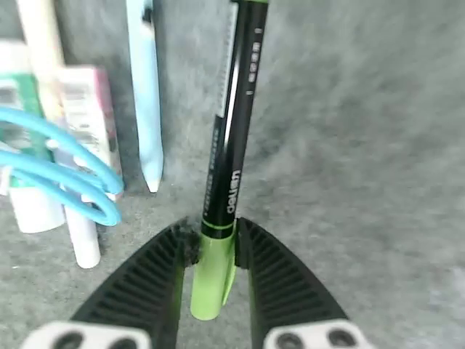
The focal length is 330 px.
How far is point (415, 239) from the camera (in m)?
0.181
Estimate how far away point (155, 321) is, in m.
0.081
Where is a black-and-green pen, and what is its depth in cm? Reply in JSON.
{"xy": [234, 123], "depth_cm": 10.5}
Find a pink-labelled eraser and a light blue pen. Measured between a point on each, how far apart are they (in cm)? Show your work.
Pink-labelled eraser: pixel (82, 109), depth ≈ 13.9 cm
Light blue pen: pixel (144, 81), depth ≈ 14.5 cm
Difference in the image plane ≈ 2.8 cm
Depth difference = 14.5 − 13.9 = 0.6 cm
Straight-line distance = √(difference in the image plane² + depth difference²) = √(2.8² + 0.6²) = 2.9 cm
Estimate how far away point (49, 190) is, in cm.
14.5
